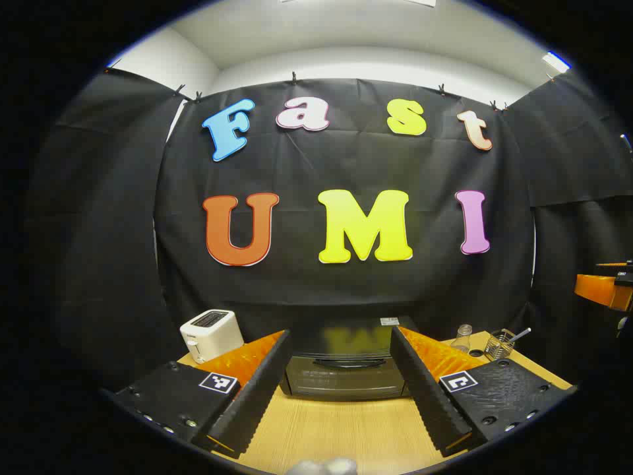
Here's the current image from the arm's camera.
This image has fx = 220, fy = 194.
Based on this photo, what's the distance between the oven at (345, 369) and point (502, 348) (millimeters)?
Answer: 456 millimeters
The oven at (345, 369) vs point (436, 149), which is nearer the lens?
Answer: The oven at (345, 369)
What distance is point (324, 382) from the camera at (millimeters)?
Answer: 336 millimeters
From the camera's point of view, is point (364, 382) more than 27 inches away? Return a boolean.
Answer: False
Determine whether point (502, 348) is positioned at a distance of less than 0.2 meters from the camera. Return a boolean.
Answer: False
